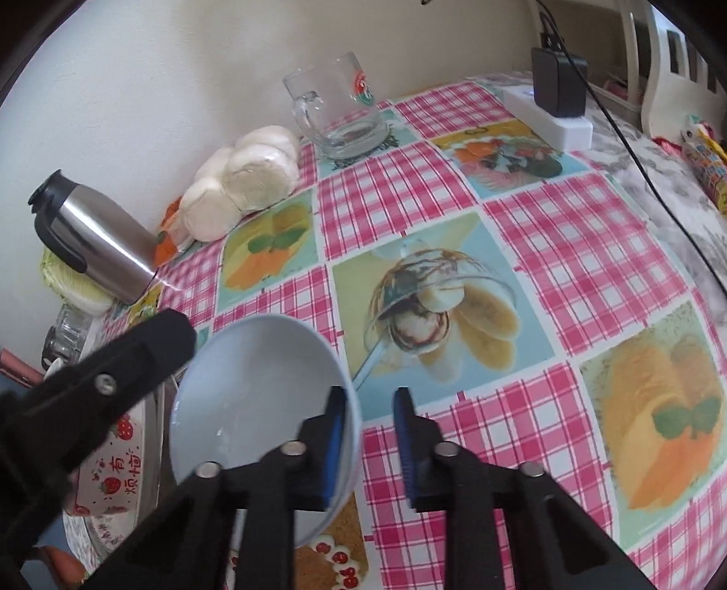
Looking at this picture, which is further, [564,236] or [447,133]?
[447,133]

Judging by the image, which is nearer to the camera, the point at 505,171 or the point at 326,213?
the point at 505,171

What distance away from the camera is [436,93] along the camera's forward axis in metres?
0.316

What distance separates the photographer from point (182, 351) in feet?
0.250

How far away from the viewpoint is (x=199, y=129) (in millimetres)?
370

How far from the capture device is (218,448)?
135mm

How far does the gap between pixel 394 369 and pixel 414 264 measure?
71 millimetres

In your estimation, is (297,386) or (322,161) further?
(322,161)

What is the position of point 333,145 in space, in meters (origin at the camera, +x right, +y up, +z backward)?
(-0.033, 0.168, -0.285)

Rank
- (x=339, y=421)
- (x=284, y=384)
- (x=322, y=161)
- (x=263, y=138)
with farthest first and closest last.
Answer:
(x=322, y=161), (x=263, y=138), (x=284, y=384), (x=339, y=421)

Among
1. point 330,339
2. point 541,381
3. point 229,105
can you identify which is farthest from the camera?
point 229,105

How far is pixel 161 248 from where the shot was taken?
0.317 m

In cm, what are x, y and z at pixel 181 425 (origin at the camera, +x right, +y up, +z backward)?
(-10.7, -7.3, -12.7)

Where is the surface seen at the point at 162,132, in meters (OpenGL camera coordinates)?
(-0.350, 0.296, -0.345)

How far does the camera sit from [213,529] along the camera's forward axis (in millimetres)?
43

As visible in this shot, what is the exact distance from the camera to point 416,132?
11.07 inches

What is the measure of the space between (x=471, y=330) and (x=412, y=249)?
71 mm

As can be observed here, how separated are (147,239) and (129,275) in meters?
0.068

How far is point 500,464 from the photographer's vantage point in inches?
4.20

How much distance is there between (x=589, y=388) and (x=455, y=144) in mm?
238

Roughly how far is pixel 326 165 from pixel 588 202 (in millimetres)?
274

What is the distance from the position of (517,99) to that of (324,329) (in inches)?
12.09

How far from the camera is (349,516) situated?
4.63 inches
